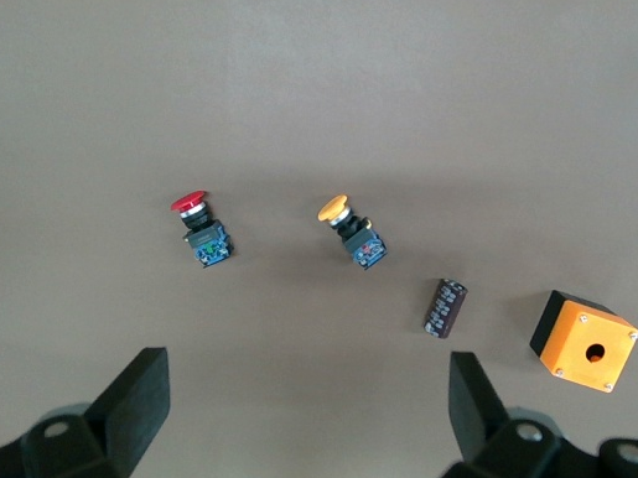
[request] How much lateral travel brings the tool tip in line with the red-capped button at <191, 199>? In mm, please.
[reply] 148 to the left
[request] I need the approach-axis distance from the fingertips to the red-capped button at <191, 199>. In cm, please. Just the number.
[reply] 34.5
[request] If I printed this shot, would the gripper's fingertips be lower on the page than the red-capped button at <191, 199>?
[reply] yes
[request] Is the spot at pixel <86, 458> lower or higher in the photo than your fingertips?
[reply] lower
